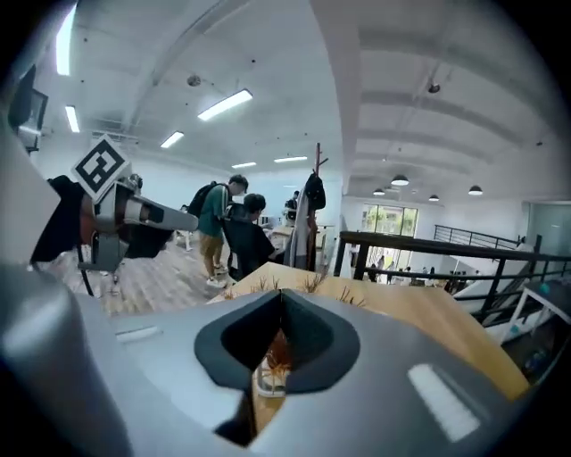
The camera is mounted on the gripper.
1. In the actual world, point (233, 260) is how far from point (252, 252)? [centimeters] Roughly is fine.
Roughly 26 cm.
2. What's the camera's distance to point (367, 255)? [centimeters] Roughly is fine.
Somewhere near 80 cm.
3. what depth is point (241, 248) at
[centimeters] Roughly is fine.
Close to 121 cm.
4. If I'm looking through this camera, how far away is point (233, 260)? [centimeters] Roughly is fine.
Estimated at 128 cm.
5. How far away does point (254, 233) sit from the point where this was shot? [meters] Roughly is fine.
Estimated at 1.19 m.
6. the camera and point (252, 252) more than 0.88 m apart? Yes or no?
yes
